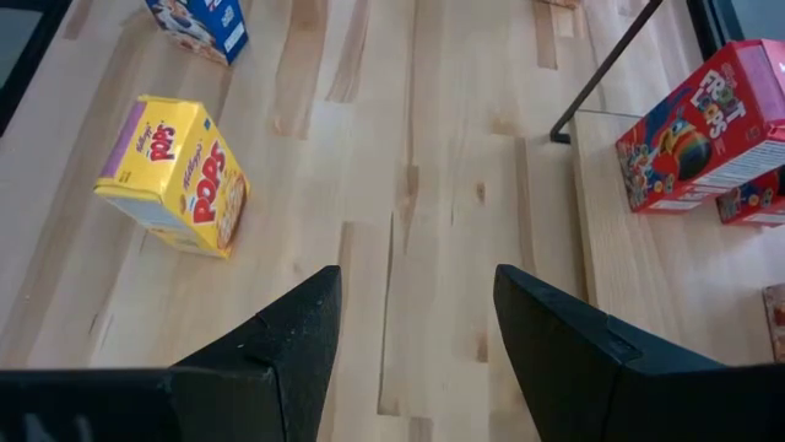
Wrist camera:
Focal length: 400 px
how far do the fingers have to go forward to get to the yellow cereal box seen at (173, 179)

13.4 cm.

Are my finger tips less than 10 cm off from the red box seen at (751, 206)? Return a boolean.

False

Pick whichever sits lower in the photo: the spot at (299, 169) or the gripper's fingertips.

The gripper's fingertips.

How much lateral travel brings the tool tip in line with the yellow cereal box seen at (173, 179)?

14.1 cm left.

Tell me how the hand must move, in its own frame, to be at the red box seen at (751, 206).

27.4 cm right / 4.6 cm down / 20.0 cm forward.

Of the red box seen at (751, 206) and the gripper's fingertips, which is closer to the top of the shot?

The red box seen at (751, 206).

